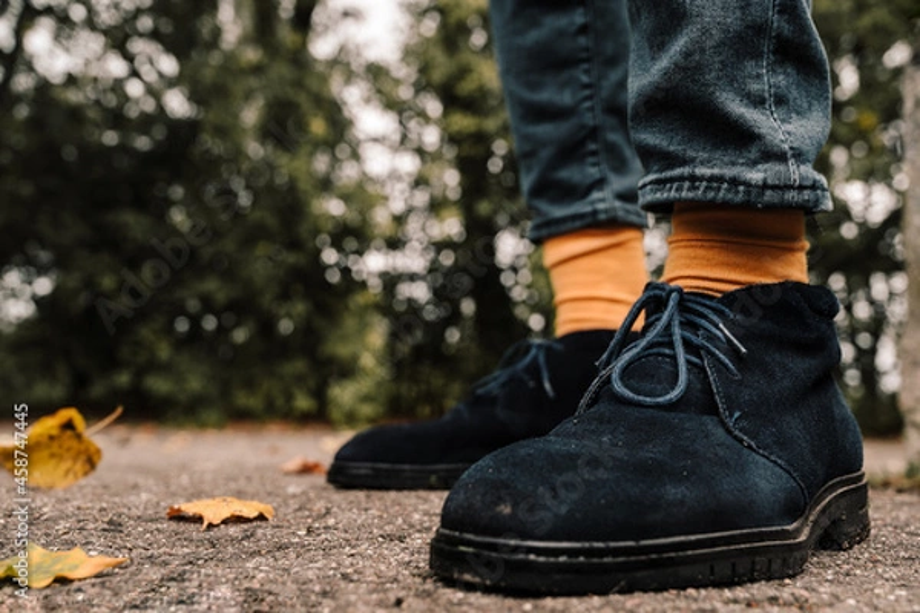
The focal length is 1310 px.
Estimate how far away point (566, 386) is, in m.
1.138
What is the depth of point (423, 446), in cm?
118.3
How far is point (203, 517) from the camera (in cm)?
99.5
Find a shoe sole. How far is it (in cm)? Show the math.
Pixel: (658, 553)
Opposite edges: (437, 575), (867, 532)
Size in pixels = √((867 - 437)² + (575 - 532)²) = 432 px
Real size ≈ 25.9 cm
Distance = focal length × real size / size in pixels = 1310 × 25.9 / 432 = 78.5 cm
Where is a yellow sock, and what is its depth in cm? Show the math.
Pixel: (735, 247)
Opposite edges: (669, 250), (807, 244)
Size in pixels = √((807 - 669)² + (250 - 244)²) = 138 px
Real size ≈ 9.7 cm
Distance = focal length × real size / size in pixels = 1310 × 9.7 / 138 = 92.1 cm
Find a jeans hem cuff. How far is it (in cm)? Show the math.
Pixel: (733, 195)
Opposite edges: (640, 192), (830, 196)
Size in pixels = √((830 - 640)² + (196 - 192)²) = 190 px
Real size ≈ 12.8 cm
Distance = focal length × real size / size in pixels = 1310 × 12.8 / 190 = 88.3 cm
